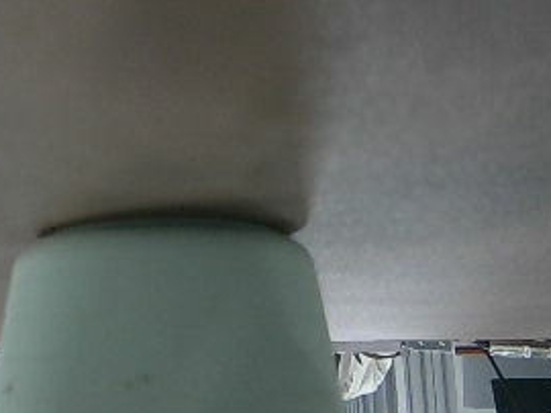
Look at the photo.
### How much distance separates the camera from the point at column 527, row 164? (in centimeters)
That's 13.2 cm.

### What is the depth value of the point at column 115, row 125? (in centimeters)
Roughly 10.4 cm.

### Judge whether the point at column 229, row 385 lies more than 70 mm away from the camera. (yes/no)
Yes.

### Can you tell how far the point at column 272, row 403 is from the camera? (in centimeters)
About 15.3 cm.

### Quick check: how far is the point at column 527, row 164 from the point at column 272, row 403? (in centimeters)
It's about 5.4 cm.

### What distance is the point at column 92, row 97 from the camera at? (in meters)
0.093 m or so.

